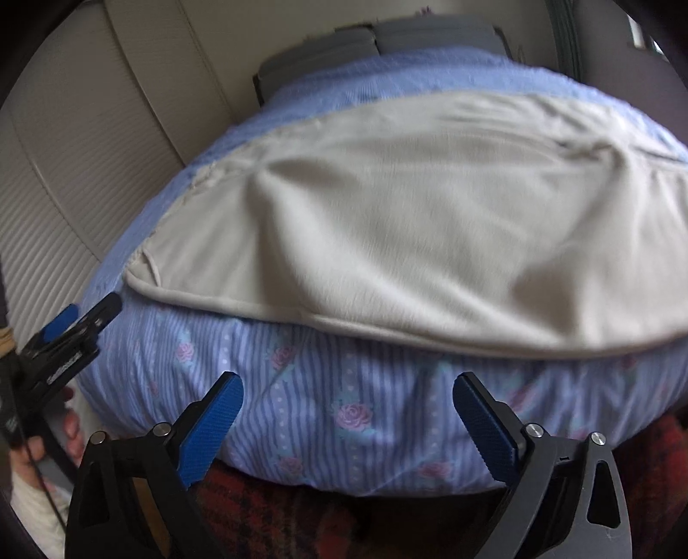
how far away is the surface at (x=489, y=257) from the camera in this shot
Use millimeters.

155 millimeters

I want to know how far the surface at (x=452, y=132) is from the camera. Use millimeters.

237 millimeters

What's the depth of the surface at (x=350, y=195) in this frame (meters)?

0.24 meters

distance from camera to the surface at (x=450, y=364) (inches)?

5 inches

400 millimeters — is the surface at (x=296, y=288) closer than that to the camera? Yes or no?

yes

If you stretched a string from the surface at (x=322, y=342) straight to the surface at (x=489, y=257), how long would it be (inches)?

5 inches

